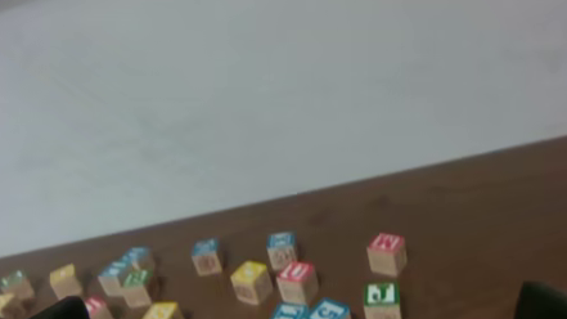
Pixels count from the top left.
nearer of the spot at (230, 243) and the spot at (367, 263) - the spot at (367, 263)
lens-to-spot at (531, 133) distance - 62.5 centimeters
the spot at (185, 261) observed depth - 54.9 centimeters
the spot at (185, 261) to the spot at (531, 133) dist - 54.1 centimeters
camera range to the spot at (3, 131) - 62.2 centimeters
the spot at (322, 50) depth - 58.5 centimeters
